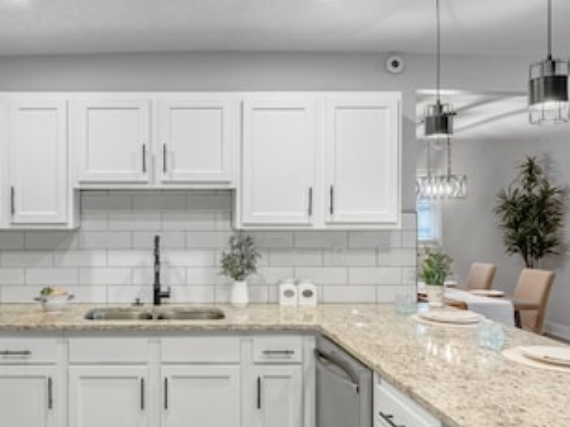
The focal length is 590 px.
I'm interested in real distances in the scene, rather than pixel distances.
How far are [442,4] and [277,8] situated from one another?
2.63ft

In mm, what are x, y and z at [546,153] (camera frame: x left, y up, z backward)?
(-3183, 759, -8047)

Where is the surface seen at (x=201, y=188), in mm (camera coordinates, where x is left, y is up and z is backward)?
(503, 149, -3457)

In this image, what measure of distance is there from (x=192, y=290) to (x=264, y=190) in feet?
2.62

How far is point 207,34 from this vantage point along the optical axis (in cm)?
328

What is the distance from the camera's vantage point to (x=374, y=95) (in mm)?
3557

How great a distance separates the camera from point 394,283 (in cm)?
389

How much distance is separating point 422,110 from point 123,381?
399 cm

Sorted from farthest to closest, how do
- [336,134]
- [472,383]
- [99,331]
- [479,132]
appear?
[479,132] → [336,134] → [99,331] → [472,383]

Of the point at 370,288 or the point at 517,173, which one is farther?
the point at 517,173

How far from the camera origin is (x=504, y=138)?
8.33 metres

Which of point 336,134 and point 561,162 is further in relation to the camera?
point 561,162

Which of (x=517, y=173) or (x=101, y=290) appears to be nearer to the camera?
(x=101, y=290)

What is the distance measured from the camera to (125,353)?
2.98 metres

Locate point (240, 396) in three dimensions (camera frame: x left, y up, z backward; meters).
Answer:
(0.24, -0.96, -3.10)

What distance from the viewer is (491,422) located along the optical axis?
167cm

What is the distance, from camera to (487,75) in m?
4.12

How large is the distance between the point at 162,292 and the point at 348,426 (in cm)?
146

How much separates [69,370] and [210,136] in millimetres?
1516

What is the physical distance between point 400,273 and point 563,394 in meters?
1.94

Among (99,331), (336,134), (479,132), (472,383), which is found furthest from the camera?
(479,132)

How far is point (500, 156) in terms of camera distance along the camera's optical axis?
8438 mm

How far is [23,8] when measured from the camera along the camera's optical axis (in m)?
2.70
